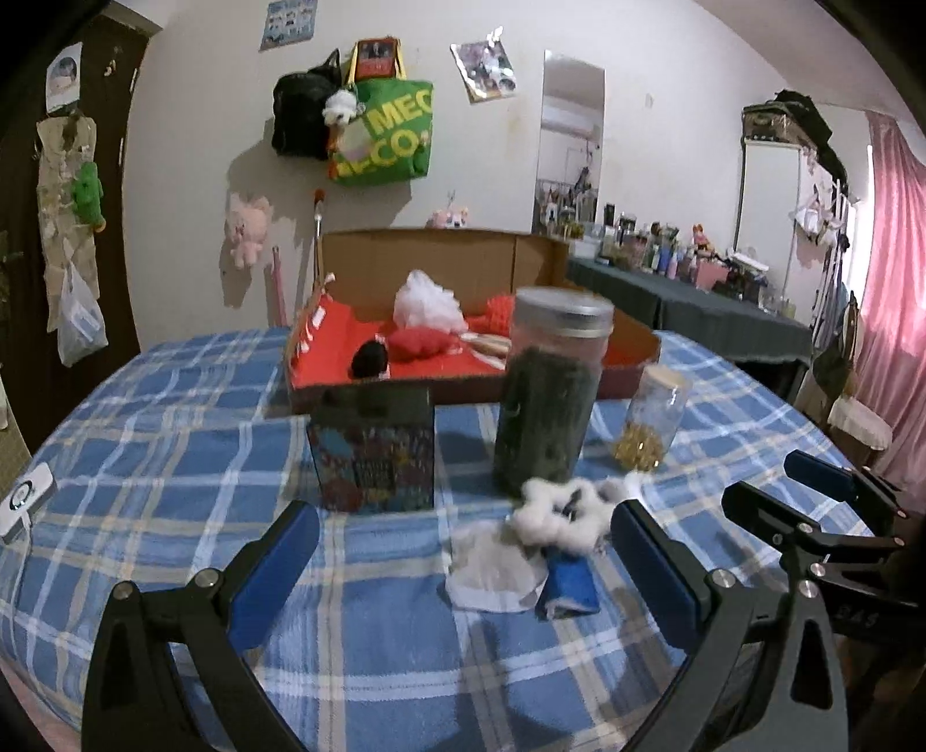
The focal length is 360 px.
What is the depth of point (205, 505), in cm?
18.4
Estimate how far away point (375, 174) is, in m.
0.935
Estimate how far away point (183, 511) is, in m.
0.175
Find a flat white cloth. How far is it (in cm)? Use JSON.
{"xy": [492, 569], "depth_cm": 16.8}
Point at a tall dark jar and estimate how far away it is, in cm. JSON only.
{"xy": [550, 399], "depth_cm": 19.0}
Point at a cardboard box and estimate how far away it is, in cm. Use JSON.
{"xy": [463, 254], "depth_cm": 48.6}
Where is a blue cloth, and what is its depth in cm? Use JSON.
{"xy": [570, 588], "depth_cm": 15.2}
